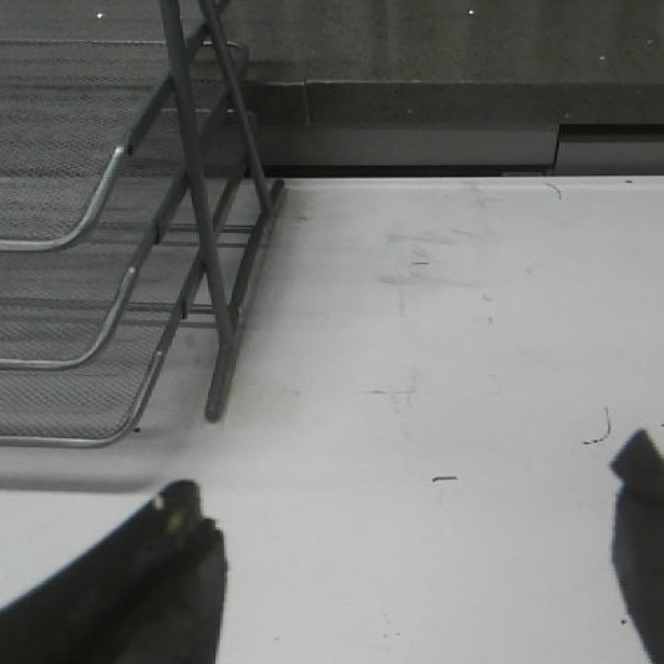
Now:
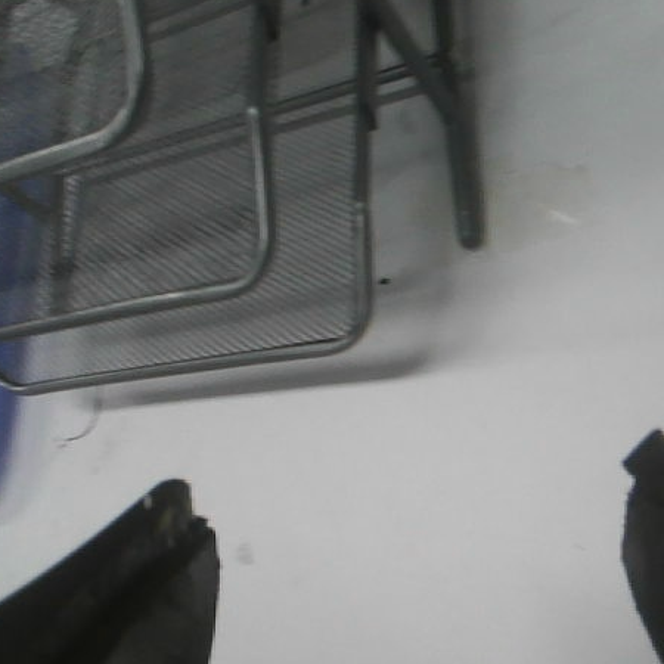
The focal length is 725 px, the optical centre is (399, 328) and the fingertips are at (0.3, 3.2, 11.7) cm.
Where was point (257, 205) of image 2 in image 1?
[106, 320]
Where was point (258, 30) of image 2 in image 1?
[150, 236]
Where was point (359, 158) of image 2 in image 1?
[169, 330]
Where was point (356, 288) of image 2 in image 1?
[132, 405]
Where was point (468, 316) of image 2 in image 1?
[192, 461]
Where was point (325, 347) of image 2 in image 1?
[89, 442]
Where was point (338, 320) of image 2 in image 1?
[107, 427]
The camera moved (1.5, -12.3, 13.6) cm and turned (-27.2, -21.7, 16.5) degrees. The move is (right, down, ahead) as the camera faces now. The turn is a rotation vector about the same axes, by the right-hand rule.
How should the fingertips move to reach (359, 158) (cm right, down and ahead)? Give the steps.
Match in image 1: (169, 330)
Lens distortion: small
Corrected for the turn = (169, 330) rotated by (27.2, 21.7, -16.5) degrees = (402, 0)
Parallax in y = 0 - 158 = -158 px
Pixels from centre = 0 - 328 = -328 px
Depth = (focal length * move down - pixels from centre * move ahead) / parallax = (725 * (-12.3) - (-328) * 13.6) / (-158) = (-8917.5 - (-4460.8)) / (-158) = -4456.7 / (-158) = 28.2 cm
Right of the camera = (x - centre x) * depth / focal length = (359 - 399) * 28.2 / 725 = -1.6 cm
Down from the camera = (y - centre y) * depth / focal length = (158 - 328) * 28.2 / 725 = -6.6 cm
From the fingertips = (right, down, depth) - fingertips = (-1.6, -6.6, 28.2) - (0.3, 3.2, 11.7) = (-1.9, -9.8, 16.5) cm
If I closed now, would that point be between the fingertips? no
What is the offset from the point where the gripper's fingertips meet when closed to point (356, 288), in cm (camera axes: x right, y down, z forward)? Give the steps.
Match in image 1: (132, 405)
Lens distortion: small
Corrected for the turn = (132, 405) rotated by (27.2, 21.7, -16.5) degrees = (395, 89)
Parallax in y = 89 - 288 = -199 px
Pixels from centre = 89 - 328 = -239 px
Depth = (focal length * move down - pixels from centre * move ahead) / parallax = (725 * (-12.3) - (-239) * 13.6) / (-199) = (-8917.5 - (-3250.4)) / (-199) = -5667.1 / (-199) = 28.5 cm
Right of the camera = (x - centre x) * depth / focal length = (356 - 399) * 28.5 / 725 = -1.7 cm
Down from the camera = (y - centre y) * depth / focal length = (288 - 328) * 28.5 / 725 = -1.6 cm
From the fingertips = (right, down, depth) - fingertips = (-1.7, -1.6, 28.5) - (0.3, 3.2, 11.7) = (-2.0, -4.8, 16.8) cm
If I closed now, would that point be between the fingertips? no
